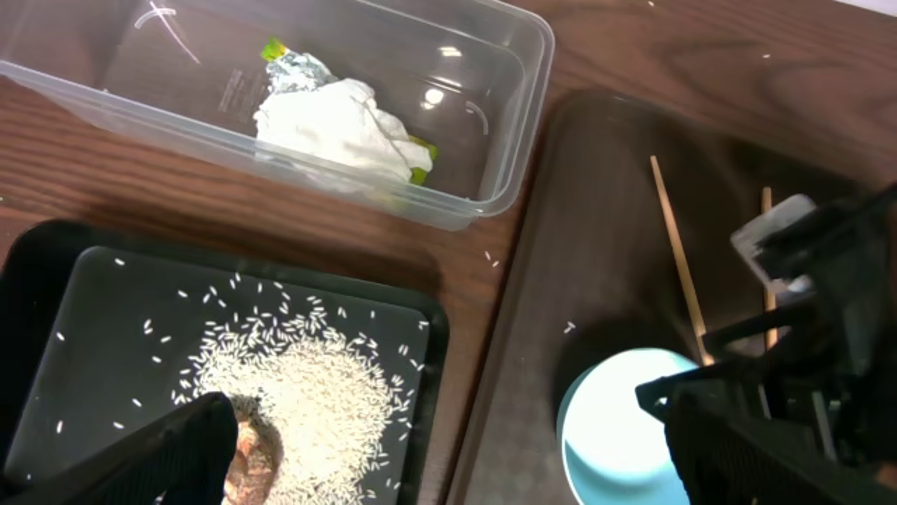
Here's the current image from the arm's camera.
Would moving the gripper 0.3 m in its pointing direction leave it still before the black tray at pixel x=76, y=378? no
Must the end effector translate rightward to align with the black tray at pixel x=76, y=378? no
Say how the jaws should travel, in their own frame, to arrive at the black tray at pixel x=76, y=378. left 0.249 m, down 0.134 m, forward 0.161 m
